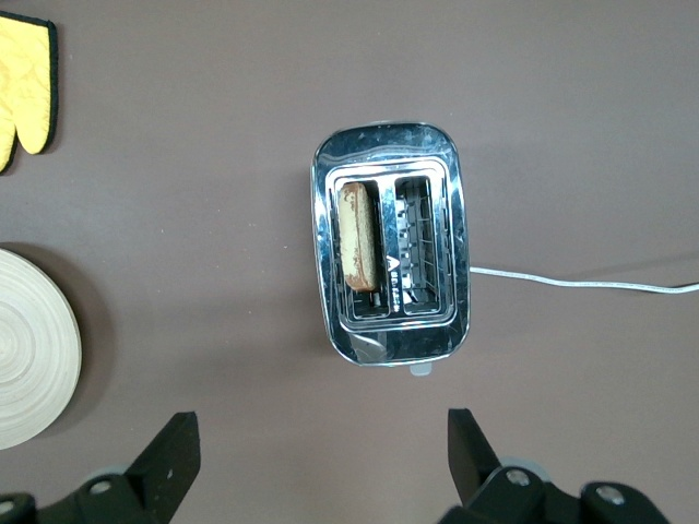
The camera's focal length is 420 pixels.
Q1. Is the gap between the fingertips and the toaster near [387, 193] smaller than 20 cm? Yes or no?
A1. no

